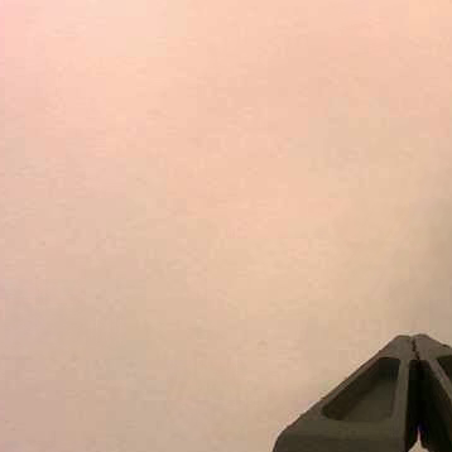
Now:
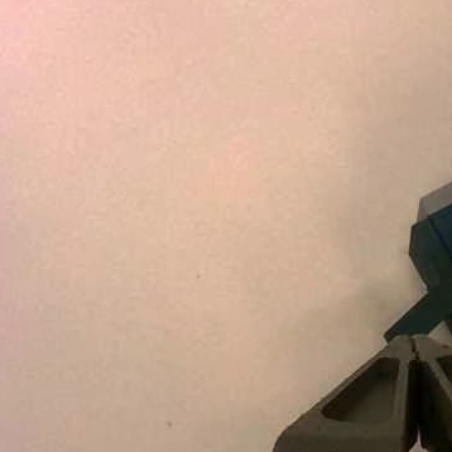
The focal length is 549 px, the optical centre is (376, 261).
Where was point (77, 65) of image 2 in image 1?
[190, 125]
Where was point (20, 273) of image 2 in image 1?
[93, 304]
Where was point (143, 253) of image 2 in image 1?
[214, 308]
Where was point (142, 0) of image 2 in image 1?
[260, 81]
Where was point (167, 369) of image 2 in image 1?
[214, 426]
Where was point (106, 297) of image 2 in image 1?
[170, 343]
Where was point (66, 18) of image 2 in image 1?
[189, 84]
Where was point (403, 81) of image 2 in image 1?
out of view
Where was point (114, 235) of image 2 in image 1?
[190, 286]
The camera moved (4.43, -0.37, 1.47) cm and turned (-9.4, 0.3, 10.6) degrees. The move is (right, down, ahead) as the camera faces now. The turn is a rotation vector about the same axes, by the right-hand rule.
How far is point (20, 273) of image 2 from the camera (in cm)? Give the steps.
In image 1: (93, 304)
Lens distortion: small
Without the rotation = (93, 304) rotated by (9.4, -0.3, -10.6) degrees = (96, 266)
Shift in x = 96 - 20 = 76 px
Pixels from centre = 96 - 376 = -280 px
Depth = (focal length * move right - pixels from centre * move ahead) / shift = (549 * 4.43 - (-280) * 1.47) / 76 = (2432.07 - (-411.6)) / 76 = 2843.67 / 76 = 37.4 cm
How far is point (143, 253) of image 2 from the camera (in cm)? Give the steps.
In image 1: (214, 308)
Lens distortion: small
Without the rotation = (214, 308) rotated by (9.4, -0.3, -10.6) degrees = (215, 247)
Shift in x = 215 - 143 = 72 px
Pixels from centre = 215 - 376 = -161 px
Depth = (focal length * move right - pixels from centre * move ahead) / shift = (549 * 4.43 - (-161) * 1.47) / 72 = (2432.07 - (-236.67)) / 72 = 2668.74 / 72 = 37.1 cm
